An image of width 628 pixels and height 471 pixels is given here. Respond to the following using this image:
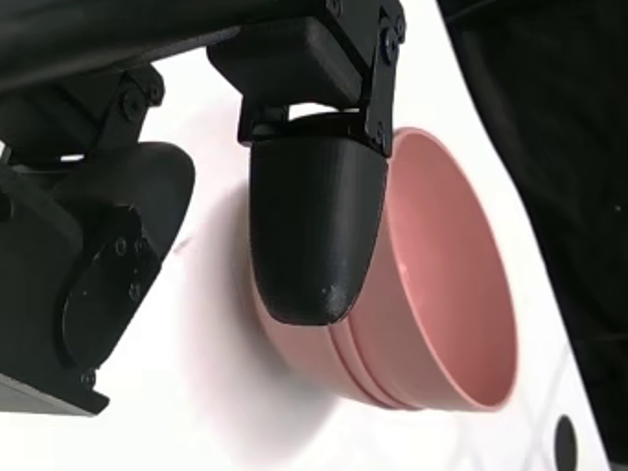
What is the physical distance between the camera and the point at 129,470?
26.5 cm

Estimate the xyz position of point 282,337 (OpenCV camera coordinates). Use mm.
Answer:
(-13, 43, 311)

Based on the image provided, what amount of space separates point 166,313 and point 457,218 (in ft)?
0.529

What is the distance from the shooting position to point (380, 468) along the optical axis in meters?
0.400

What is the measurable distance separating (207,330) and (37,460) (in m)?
0.088

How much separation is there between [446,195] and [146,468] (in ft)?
0.630

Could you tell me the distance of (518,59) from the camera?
93.7cm

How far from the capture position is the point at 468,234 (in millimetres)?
375

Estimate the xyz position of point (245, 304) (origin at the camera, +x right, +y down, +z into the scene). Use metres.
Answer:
(-0.030, 0.030, 0.326)

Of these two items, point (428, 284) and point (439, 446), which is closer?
point (428, 284)

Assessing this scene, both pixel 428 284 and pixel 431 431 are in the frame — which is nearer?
pixel 428 284

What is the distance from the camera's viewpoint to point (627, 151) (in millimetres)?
925

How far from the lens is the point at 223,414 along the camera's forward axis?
1.010ft

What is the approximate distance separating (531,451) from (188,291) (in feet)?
1.254

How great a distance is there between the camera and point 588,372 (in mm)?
1107

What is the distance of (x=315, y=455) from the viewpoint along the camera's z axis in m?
0.356

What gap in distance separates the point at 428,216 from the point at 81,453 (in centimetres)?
20.2

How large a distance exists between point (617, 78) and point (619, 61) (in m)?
0.021

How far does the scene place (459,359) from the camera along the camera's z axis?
1.174 ft

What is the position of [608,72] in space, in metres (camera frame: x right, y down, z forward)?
(0.364, -0.202, 0.898)
